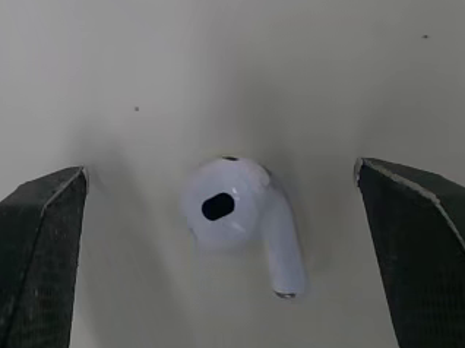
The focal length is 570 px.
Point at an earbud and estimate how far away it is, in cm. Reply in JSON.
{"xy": [236, 203], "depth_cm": 10.4}
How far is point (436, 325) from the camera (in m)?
0.073
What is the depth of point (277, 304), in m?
0.112
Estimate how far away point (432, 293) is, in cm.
7.5
